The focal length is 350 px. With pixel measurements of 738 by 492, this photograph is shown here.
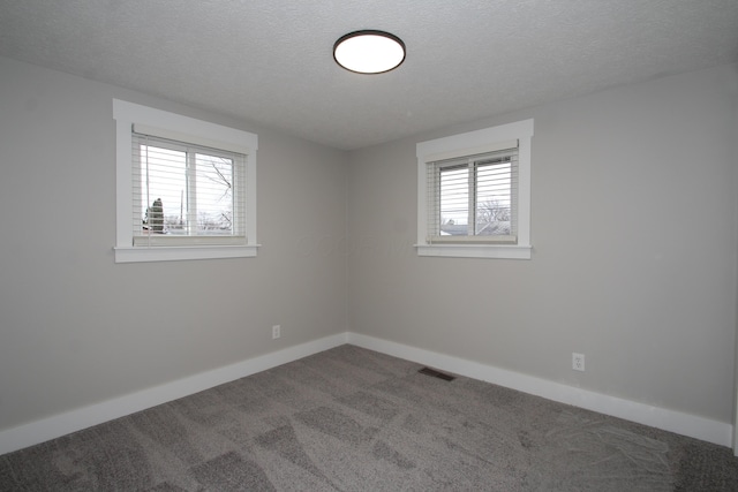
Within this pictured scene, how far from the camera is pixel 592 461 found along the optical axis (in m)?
2.07

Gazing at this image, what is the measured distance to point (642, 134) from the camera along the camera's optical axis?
247cm

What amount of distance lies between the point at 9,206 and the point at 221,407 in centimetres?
190

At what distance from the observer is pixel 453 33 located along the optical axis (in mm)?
1912

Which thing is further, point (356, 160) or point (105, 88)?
point (356, 160)

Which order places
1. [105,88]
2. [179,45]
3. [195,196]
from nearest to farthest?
[179,45] → [105,88] → [195,196]

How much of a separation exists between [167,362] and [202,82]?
2151 millimetres

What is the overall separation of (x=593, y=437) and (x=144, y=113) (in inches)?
152

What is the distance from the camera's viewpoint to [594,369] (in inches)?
105

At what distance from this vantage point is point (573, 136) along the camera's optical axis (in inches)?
108

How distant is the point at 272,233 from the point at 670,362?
3.36 m

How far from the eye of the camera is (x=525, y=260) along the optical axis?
3.00m

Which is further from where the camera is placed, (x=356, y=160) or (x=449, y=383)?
(x=356, y=160)

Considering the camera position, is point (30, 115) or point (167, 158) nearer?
point (30, 115)

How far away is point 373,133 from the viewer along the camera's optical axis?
3629mm

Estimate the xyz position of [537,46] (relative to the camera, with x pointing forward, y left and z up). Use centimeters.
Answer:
(203, -97, 114)

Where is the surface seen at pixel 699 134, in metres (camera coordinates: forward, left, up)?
(2.29, -2.13, 0.72)

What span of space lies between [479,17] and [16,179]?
9.32ft

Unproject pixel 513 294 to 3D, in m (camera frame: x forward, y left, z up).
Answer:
(3.06, -1.25, -0.42)

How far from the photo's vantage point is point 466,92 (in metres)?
2.66

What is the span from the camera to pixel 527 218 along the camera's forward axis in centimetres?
297

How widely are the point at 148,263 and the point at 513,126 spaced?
315 cm

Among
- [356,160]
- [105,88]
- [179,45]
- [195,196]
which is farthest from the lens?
[356,160]
